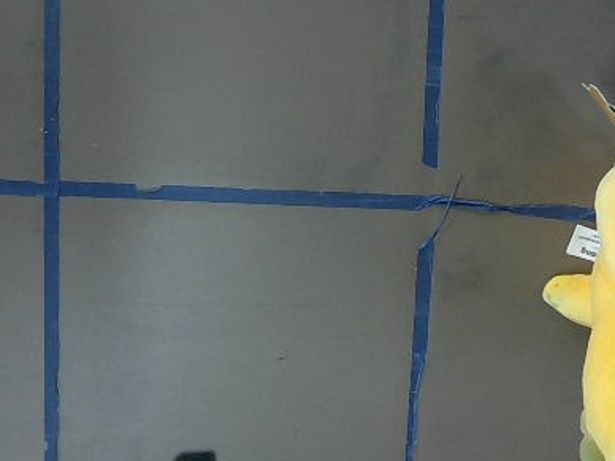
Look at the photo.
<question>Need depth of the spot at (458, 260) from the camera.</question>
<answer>47.4 centimeters</answer>
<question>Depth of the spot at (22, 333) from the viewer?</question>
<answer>50.8 centimeters</answer>
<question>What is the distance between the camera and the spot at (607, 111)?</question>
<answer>44.3 centimeters</answer>
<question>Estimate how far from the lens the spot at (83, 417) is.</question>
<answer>51.3 centimeters</answer>
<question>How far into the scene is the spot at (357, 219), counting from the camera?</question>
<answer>47.7 centimeters</answer>
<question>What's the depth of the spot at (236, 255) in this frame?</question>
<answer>48.7 centimeters</answer>
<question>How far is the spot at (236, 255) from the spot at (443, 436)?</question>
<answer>18.2 centimeters</answer>
